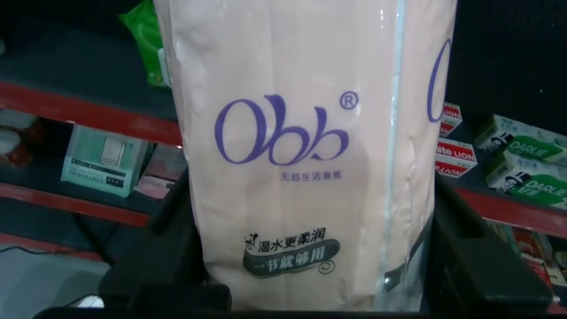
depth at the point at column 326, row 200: 7.7 centimetres
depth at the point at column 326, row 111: 6.9 centimetres
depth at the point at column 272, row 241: 7.9 centimetres
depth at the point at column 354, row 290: 8.5 centimetres
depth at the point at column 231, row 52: 6.5 centimetres
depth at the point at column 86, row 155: 74.2 centimetres
